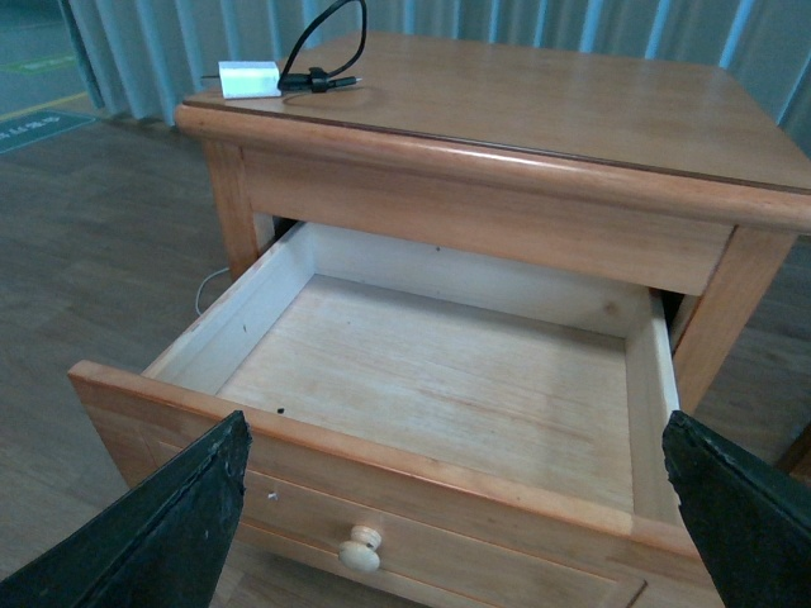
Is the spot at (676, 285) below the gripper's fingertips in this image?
No.

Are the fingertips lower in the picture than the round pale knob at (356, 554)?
No.

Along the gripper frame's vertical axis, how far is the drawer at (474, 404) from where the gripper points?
20.7 centimetres down.

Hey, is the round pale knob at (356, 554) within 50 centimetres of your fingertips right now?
Yes.

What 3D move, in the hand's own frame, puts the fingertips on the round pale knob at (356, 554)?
3.5 centimetres left, 18.0 centimetres down, 9.2 centimetres forward.

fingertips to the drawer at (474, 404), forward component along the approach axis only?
24.6 centimetres.

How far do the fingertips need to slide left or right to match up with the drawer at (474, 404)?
4.7 centimetres right.

